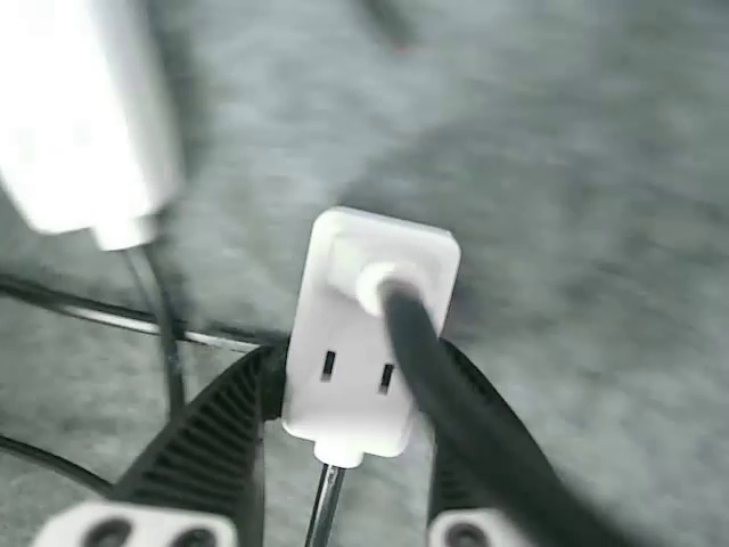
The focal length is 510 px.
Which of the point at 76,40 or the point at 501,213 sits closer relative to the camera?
the point at 76,40

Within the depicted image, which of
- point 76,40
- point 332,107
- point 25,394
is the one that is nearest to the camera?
point 76,40

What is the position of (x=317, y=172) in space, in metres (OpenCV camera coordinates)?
(-0.014, -0.024, 0.120)

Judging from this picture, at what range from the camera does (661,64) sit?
10.9cm

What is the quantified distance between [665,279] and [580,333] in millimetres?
23

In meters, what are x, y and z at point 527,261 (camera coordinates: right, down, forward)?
(0.037, -0.003, 0.124)

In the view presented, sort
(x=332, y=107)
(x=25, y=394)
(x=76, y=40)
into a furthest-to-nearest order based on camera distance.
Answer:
1. (x=25, y=394)
2. (x=332, y=107)
3. (x=76, y=40)

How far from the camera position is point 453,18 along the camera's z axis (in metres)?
0.108

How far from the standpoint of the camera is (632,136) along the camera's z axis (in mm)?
114

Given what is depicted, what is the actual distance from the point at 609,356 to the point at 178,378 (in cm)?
11.1

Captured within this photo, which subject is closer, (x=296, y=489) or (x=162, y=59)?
(x=162, y=59)

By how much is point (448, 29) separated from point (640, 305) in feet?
0.261

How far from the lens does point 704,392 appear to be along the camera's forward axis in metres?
0.133

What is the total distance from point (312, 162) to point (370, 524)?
4.17 inches

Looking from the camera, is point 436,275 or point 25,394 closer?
point 436,275

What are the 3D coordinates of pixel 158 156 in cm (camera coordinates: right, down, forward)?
(-4.6, -2.5, 10.9)

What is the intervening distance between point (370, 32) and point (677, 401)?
11.9 cm

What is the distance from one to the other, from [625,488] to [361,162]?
11.5 cm

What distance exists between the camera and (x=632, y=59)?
0.109 meters

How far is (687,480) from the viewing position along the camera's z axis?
0.466 feet

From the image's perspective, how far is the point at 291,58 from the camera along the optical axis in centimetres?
11.2

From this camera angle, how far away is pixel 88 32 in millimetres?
94

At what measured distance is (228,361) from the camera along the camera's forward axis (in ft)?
0.450
